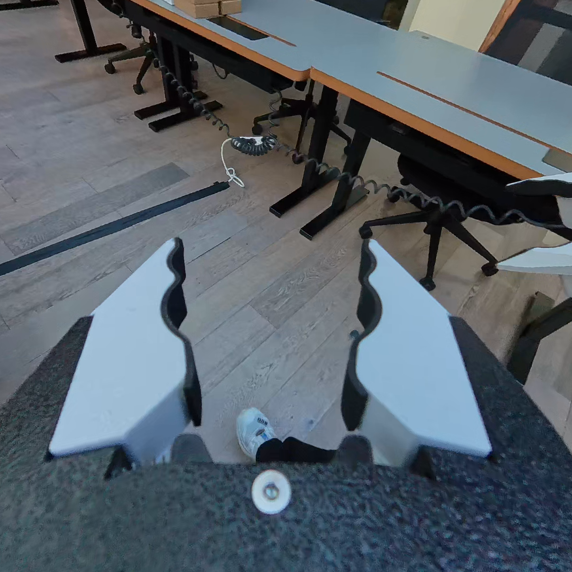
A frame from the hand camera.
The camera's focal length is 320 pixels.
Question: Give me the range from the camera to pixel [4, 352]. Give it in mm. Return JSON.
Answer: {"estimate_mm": 1061}

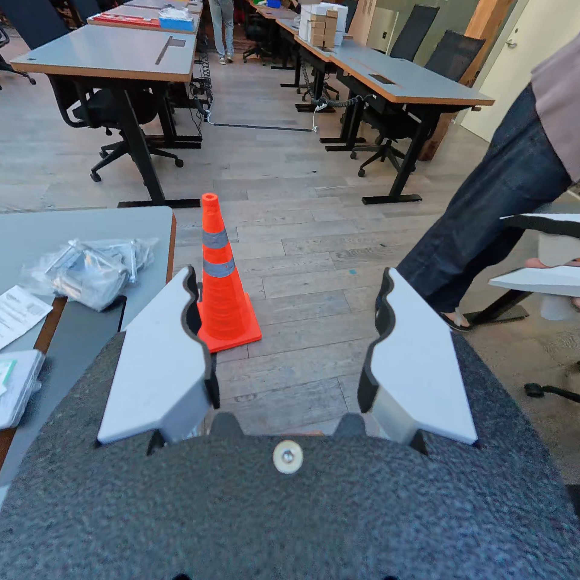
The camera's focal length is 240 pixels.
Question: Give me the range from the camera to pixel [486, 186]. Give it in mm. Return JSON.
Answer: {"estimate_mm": 776}

